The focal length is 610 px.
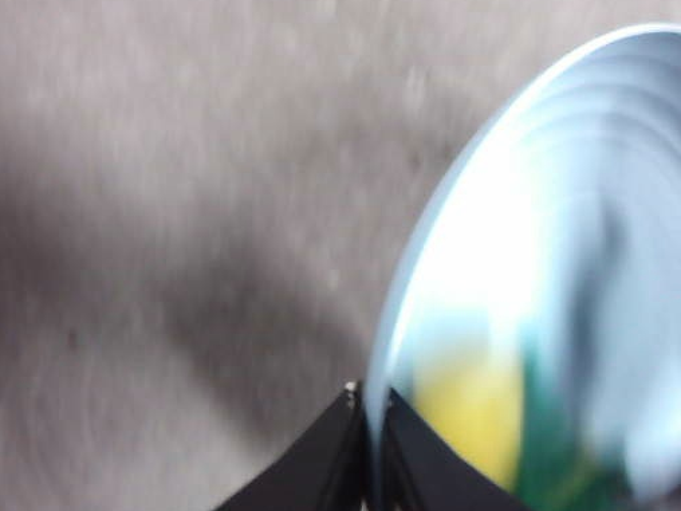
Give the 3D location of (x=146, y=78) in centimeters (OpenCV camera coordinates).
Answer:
(-8.4, -7.7, 27.4)

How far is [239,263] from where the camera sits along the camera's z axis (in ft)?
0.872

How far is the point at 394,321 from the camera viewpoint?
0.383ft

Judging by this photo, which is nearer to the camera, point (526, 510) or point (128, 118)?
point (526, 510)

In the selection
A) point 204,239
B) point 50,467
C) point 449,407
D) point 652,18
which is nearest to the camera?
point 449,407

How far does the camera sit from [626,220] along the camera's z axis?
0.191 meters

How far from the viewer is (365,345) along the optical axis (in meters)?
0.272

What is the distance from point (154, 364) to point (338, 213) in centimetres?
10.6

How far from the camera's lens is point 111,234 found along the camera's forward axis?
0.249 m

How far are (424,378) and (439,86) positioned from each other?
0.223 m

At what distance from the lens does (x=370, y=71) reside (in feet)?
1.046

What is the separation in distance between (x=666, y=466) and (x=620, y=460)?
0.020 metres

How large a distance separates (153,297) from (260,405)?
62 mm

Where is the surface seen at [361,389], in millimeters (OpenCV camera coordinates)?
(4, 28, 127)

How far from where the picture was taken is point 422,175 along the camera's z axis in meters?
0.310

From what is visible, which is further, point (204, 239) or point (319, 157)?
point (319, 157)

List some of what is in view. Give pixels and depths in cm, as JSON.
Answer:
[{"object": "light-blue plastic plate", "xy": [599, 268], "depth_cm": 18.9}]

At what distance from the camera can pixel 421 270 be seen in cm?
14.6
